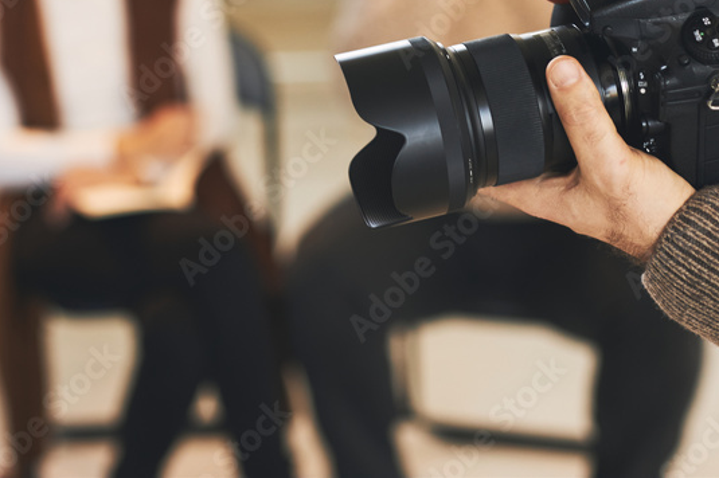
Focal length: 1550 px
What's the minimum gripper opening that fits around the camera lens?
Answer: It's about 73 mm across.
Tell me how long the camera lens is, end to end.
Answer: 135 mm or so.
